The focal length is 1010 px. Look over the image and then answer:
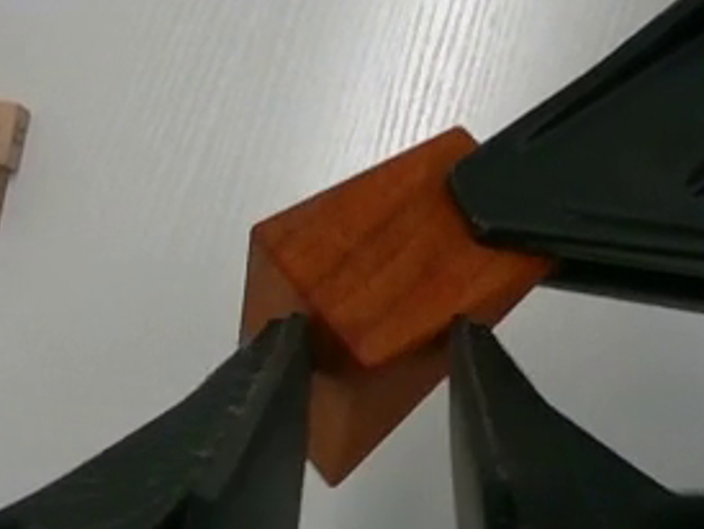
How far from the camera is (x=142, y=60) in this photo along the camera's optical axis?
1.335ft

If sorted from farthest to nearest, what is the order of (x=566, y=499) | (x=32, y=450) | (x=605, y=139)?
1. (x=32, y=450)
2. (x=605, y=139)
3. (x=566, y=499)

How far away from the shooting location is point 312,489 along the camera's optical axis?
38.5 centimetres

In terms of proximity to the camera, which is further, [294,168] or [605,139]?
[294,168]

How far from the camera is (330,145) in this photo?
0.399m

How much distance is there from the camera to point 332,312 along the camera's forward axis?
14.1 cm

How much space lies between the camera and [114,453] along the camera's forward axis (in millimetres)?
98

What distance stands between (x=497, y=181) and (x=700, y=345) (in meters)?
0.263

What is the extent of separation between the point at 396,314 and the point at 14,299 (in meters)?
0.292

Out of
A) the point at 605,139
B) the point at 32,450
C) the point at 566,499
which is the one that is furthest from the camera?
the point at 32,450

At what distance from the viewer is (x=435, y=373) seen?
15.2cm

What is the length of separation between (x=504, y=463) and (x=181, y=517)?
2.9cm

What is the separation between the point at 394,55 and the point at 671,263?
0.276 meters

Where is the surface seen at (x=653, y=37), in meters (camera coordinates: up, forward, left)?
(0.033, 0.142, -0.044)

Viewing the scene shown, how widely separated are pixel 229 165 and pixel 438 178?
253 millimetres

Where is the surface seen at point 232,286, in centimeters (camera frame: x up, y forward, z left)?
(-0.8, 39.6, 4.6)

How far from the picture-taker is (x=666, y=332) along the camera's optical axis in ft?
1.260

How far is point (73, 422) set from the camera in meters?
0.393

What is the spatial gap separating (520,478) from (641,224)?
6.5 cm

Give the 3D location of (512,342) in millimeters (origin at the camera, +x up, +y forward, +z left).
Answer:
(-30, 387, -62)

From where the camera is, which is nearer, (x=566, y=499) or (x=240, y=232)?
(x=566, y=499)

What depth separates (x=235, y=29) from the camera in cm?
40.6

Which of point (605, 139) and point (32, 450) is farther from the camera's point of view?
point (32, 450)
